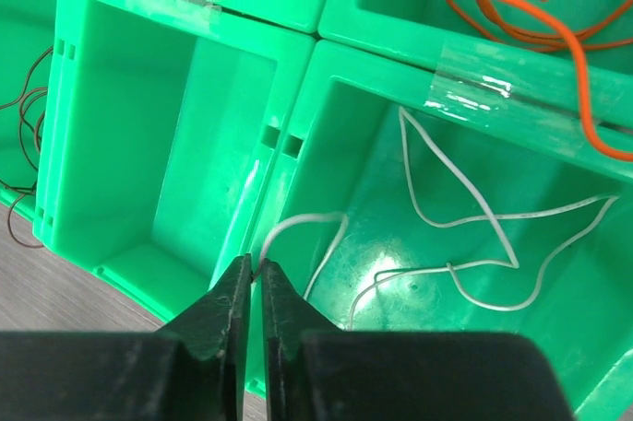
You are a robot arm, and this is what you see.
Q: What's the forward offset of the green tray at x=175, y=87 from the fingertips along the tool axis?
A: approx. 5.3 inches
Q: how far from the green plastic divided bin at x=588, y=313 are the gripper tips right now
A: approx. 4.4 inches
Q: Which way is the green tray at x=175, y=87 from the fingertips, left or right, and how far?
A: left by 2.0 inches
